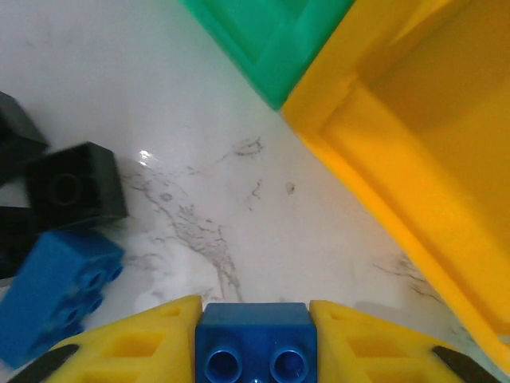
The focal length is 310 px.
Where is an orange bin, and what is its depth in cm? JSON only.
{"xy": [401, 103], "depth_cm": 13.6}
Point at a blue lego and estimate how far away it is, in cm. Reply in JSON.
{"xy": [247, 342], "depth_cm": 7.7}
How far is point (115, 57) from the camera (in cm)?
15.3
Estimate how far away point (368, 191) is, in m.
0.105
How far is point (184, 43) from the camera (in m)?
0.151
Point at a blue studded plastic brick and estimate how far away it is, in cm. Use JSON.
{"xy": [59, 282], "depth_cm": 11.4}
